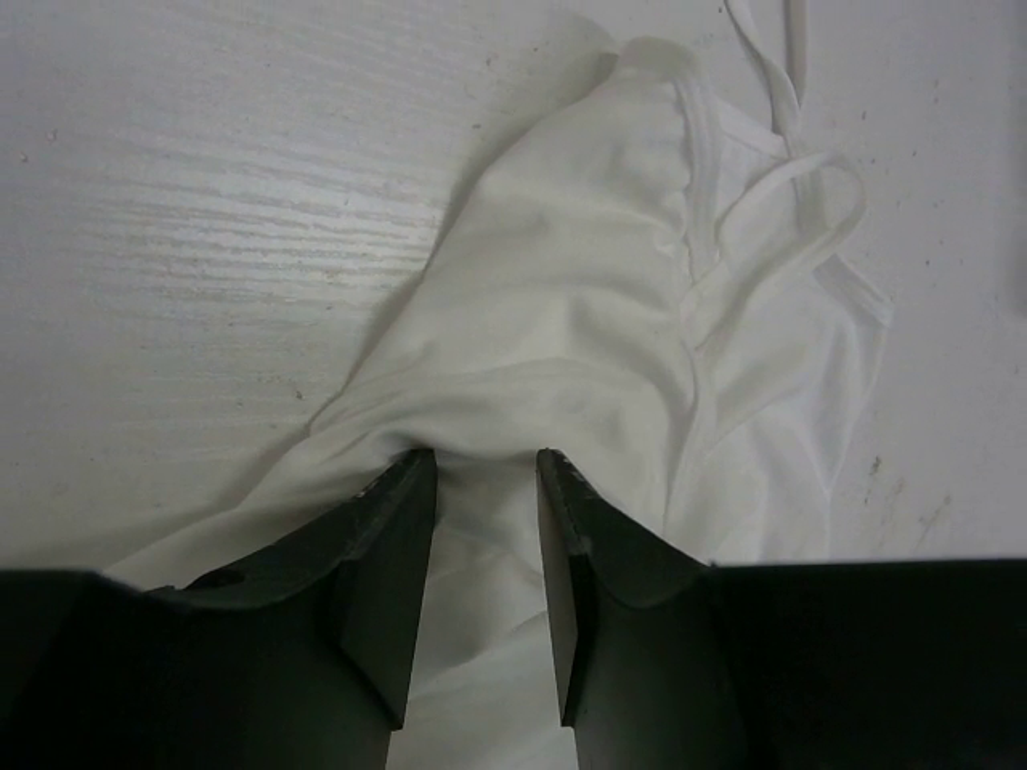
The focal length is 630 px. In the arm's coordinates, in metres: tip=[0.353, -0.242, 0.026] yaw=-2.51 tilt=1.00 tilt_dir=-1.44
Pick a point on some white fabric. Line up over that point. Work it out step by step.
White fabric: at (636, 305)
Going straight down, the gripper lands at: (447, 456)
Offset right in the image: about 0.065 m
Offset up in the image: about 0.042 m
Image right, in the arm's axes = (cos(yaw), sin(yaw)) = (cos(-2.51), sin(-2.51)) = (-0.807, -0.590)
Image up, in the arm's axes = (-sin(yaw), cos(yaw)) = (0.590, -0.807)
Move = offset right * image right + offset up * image up = 0.065 * (-0.807, -0.590) + 0.042 * (0.590, -0.807) = (-0.028, -0.072) m
Target = tip + move = (0.353, -0.242) + (-0.028, -0.072) = (0.325, -0.314) m
Distance to move = sqrt((-0.028)^2 + (-0.072)^2) = 0.077 m
Lined up already (within 0.02 m)? 0.077 >= 0.02, so no
